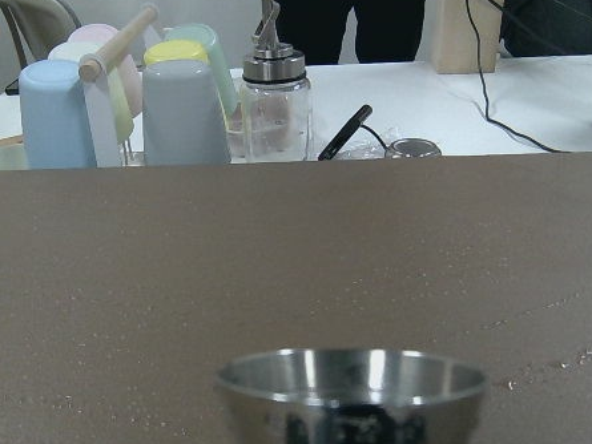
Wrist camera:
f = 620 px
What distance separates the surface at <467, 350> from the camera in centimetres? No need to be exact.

Approximately 27 centimetres.

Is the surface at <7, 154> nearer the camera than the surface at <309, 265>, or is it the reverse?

Going with the surface at <309, 265>.

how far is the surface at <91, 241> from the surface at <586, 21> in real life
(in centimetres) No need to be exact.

~110 centimetres

